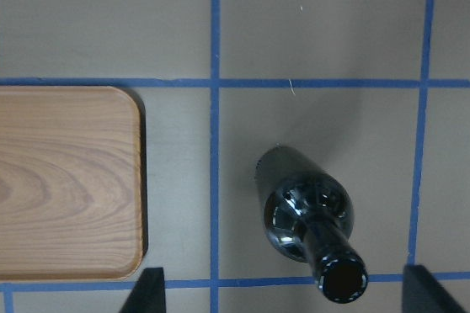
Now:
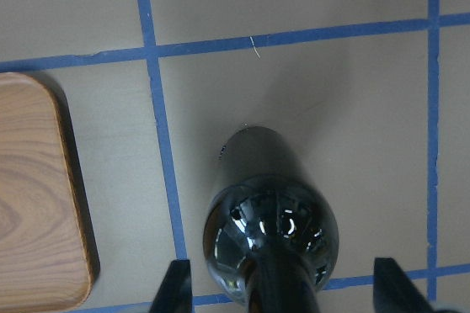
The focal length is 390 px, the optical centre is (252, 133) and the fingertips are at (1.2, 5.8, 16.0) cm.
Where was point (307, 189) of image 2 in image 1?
[336, 184]
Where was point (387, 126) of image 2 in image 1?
[384, 157]
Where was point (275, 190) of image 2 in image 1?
[313, 182]
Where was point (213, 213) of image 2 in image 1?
[271, 196]
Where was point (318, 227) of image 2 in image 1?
[343, 211]
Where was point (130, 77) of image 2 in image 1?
[196, 100]
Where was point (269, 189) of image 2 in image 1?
[309, 181]
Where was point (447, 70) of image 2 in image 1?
[431, 120]
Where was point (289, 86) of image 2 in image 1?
[314, 118]
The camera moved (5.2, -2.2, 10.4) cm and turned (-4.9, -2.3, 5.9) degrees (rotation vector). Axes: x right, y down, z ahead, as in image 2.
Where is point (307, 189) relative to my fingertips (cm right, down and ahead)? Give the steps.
In image 1: (336, 184)
Lens distortion: small
With the camera's turn undone = (336, 184) rotated by (4.9, 2.3, -5.9) degrees = (355, 141)
Disparity in x = 355 - 307 = 48 px
Pixels from centre = 355 - 252 = 103 px
Depth = (focal length × move right - pixels from centre × move ahead) / disparity = (390 × 5.2 - 103 × 10.4) / 48 = (2028 - 1071.2) / 48 = 956.8 / 48 = 19.9 cm
Right of the camera = (x - centre x) × depth / focal length = (307 - 252) × 19.9 / 390 = 2.8 cm
Down from the camera = (y - centre y) × depth / focal length = (189 - 133) × 19.9 / 390 = 2.9 cm
From the fingertips = (right, down, depth) - fingertips = (2.8, 2.9, 19.9) - (1.2, 5.8, 16.0) = (1.6, -2.9, 3.9) cm
Is that point where the fingertips would close? no
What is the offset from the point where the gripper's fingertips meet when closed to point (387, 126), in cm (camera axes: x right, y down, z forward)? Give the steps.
In image 1: (384, 157)
Lens distortion: small
With the camera's turn undone = (384, 157) rotated by (4.9, 2.3, -5.9) degrees = (402, 109)
Disparity in y = 109 - 126 = -17 px
Pixels from centre = 109 - 133 = -24 px
Depth = (focal length × move down - pixels from centre × move ahead) / disparity = (390 × (-2.2) - (-24) × 10.4) / (-17) = (-858 - (-249.6)) / (-17) = -608.4 / (-17) = 35.8 cm
Right of the camera = (x - centre x) × depth / focal length = (387 - 252) × 35.8 / 390 = 12.4 cm
Down from the camera = (y - centre y) × depth / focal length = (126 - 133) × 35.8 / 390 = -0.6 cm
From the fingertips = (right, down, depth) - fingertips = (12.4, -0.6, 35.8) - (1.2, 5.8, 16.0) = (11.2, -6.4, 19.8) cm
Is that point where the fingertips would close? no
